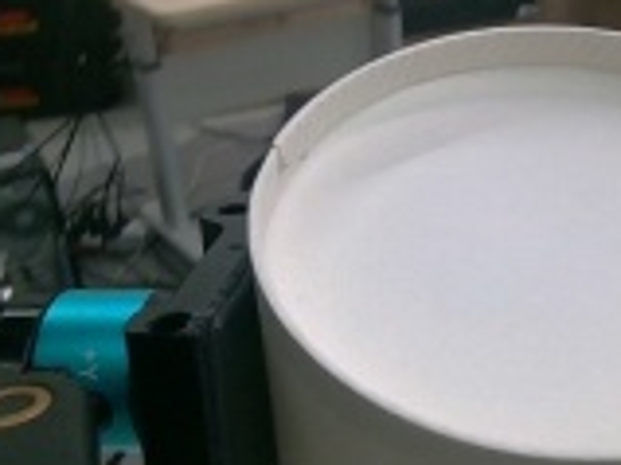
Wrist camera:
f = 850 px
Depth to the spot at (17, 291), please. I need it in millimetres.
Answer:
1605 mm
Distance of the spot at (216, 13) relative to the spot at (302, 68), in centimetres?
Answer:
67.5 cm
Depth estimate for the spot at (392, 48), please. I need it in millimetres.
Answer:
1982 mm
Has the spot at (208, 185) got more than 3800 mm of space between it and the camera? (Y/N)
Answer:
N
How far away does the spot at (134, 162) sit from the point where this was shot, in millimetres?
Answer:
2436 mm
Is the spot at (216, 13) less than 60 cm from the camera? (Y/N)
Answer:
N
